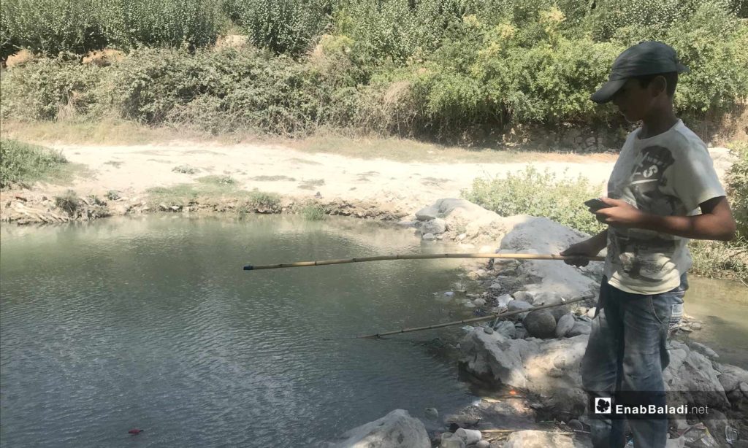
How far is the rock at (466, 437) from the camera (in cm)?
343.6
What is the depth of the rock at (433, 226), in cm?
890.6
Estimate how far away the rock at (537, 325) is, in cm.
488.3
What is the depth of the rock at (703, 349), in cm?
474.2
